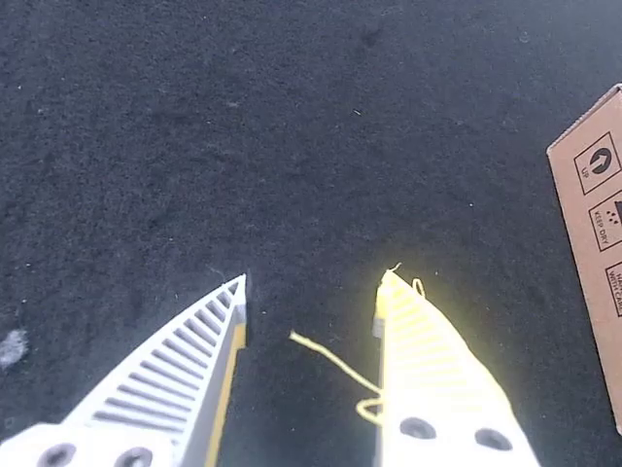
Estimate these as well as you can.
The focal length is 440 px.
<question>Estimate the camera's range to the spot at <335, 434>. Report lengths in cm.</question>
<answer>16.3 cm</answer>
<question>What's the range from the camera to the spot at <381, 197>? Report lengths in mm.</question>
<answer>215 mm</answer>
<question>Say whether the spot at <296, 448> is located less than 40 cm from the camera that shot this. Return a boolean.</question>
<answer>True</answer>
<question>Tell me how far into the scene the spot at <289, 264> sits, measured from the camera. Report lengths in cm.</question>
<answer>19.0 cm</answer>
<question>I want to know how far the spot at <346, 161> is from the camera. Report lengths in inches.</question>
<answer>8.7 in</answer>
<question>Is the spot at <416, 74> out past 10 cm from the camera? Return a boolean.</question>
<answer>True</answer>
